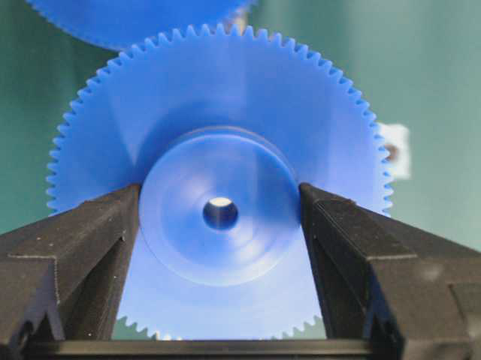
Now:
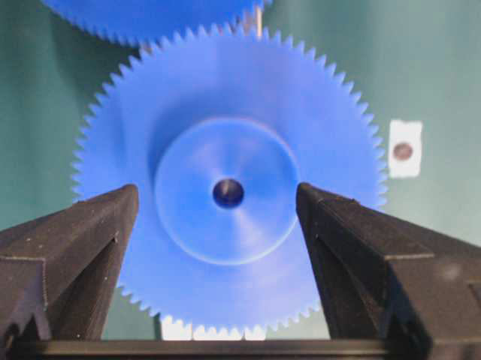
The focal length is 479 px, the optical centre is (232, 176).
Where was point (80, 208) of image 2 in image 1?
on the gripper
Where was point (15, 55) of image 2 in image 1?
[15, 78]
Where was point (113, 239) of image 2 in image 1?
on the gripper
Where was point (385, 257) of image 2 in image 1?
on the gripper
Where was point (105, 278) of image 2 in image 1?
on the gripper
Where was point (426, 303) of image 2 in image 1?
on the gripper
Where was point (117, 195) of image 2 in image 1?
on the gripper
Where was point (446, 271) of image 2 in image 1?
on the gripper
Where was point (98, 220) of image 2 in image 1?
on the gripper
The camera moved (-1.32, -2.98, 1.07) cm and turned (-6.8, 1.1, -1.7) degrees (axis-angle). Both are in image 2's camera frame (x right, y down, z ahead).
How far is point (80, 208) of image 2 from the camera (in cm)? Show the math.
In image 1: it moves with the camera, so can't triangulate
Depth: about 13.0 cm
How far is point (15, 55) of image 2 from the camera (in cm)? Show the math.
In image 1: (15, 78)
Lens distortion: small
With the camera's turn undone = (15, 78) rotated by (6.8, -1.1, 1.7) degrees = (0, 9)
Shift in y = 9 - 55 = -46 px
Pixels from centre = 9 - 176 = -167 px
Depth = (focal length * move down - pixels from centre * move ahead) / shift = (479 * (-2.98) - (-167) * 1.07) / (-46) = (-1427.42 - (-178.69)) / (-46) = -1248.73 / (-46) = 27.1 cm
